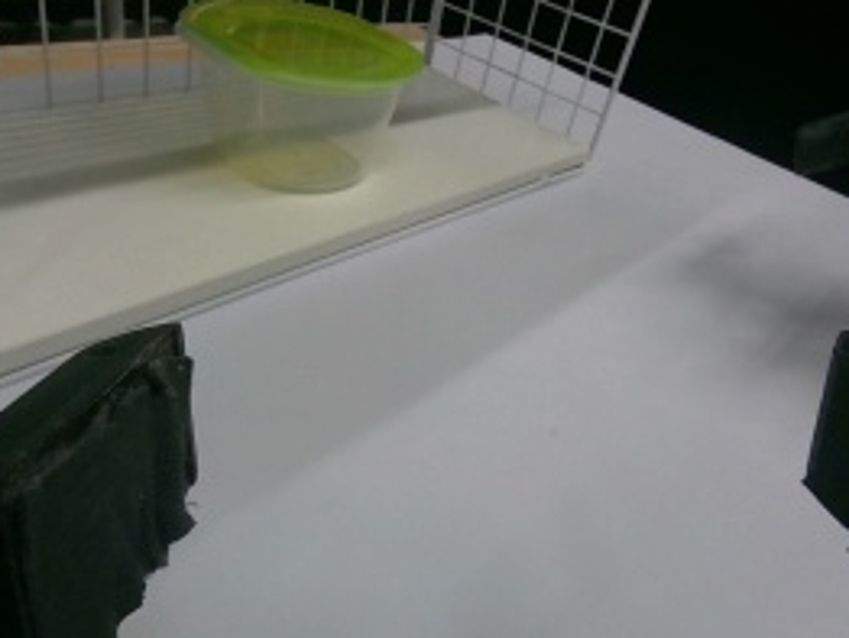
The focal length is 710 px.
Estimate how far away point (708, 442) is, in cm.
28.0
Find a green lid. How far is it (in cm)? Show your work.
Position in the image: (354, 59)
Edges: (179, 20), (418, 68)
Apparent size = √((418 − 179)² + (68 − 20)²) = 244 px
Actual size ≈ 10.4 cm
Distance from the camera = focal length × actual size / apparent size = 710 × 10.4 / 244 = 30.3 cm
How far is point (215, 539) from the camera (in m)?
0.196
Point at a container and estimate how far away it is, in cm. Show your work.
Position in the image: (309, 69)
Edges: (182, 37), (376, 134)
Apparent size = √((376 − 182)² + (134 − 37)²) = 217 px
Actual size ≈ 9.1 cm
Distance from the camera = focal length × actual size / apparent size = 710 × 9.1 / 217 = 29.8 cm
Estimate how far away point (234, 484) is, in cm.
21.2
